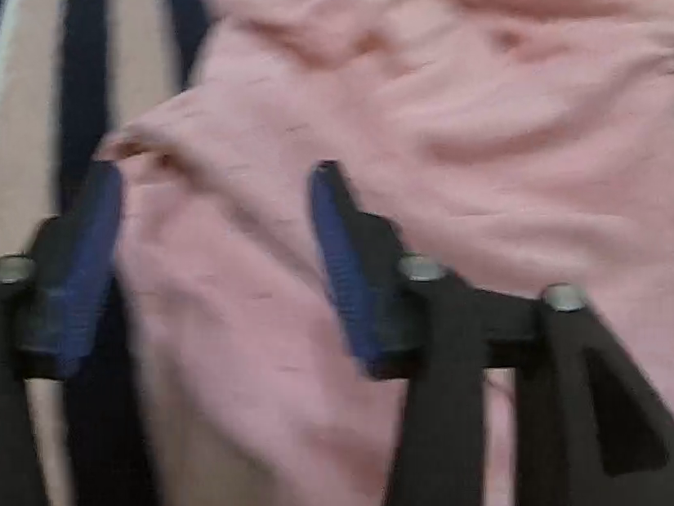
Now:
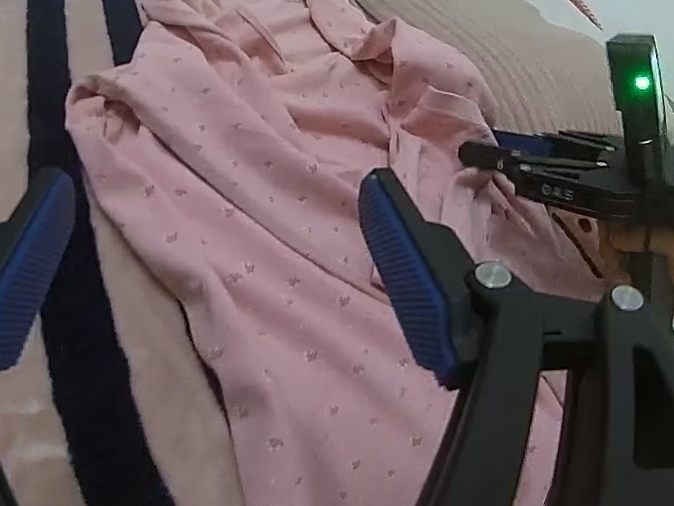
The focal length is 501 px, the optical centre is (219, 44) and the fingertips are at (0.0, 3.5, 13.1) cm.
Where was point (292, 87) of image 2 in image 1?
[413, 94]
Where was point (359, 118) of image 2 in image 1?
[509, 129]
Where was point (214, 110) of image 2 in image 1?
[306, 158]
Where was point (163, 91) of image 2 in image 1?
[235, 138]
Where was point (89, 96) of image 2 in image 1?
[132, 153]
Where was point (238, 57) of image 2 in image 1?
[339, 64]
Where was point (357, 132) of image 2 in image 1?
[508, 152]
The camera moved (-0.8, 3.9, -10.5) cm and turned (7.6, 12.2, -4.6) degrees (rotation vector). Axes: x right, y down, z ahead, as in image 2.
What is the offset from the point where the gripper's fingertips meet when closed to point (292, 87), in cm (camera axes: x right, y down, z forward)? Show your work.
Same point in image 1: (413, 94)
Lens distortion: small
Without the rotation = (413, 94) rotated by (-7.6, -12.2, 4.6) degrees = (294, 169)
Parallax in y = 169 - 87 = 82 px
Pixels from centre = 169 - 44 = 125 px
Depth = (focal length * move down - pixels from centre * move ahead) / parallax = (501 * 3.9 - 125 * (-10.5)) / 82 = (1953.9 - (-1312.5)) / 82 = 3266.4 / 82 = 39.8 cm
Right of the camera = (x - centre x) * depth / focal length = (292 - 219) * 39.8 / 501 = 5.8 cm
Down from the camera = (y - centre y) * depth / focal length = (87 - 44) * 39.8 / 501 = 3.4 cm
From the fingertips = (right, down, depth) - fingertips = (5.8, 3.4, 39.8) - (0.0, 3.5, 13.1) = (5.8, -0.1, 26.7) cm
Is that point where the fingertips would close? no
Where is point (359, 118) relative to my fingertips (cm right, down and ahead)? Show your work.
Same point in image 1: (509, 129)
Lens distortion: too large to triangulate
Estimated depth ~ 37.4 cm
Right of the camera ~ 10.9 cm
Down from the camera ~ 5.7 cm
From the fingertips = (right, down, depth) - fingertips = (10.9, 5.7, 37.4) - (0.0, 3.5, 13.1) = (10.9, 2.2, 24.3) cm
Is that point where the fingertips would close? no
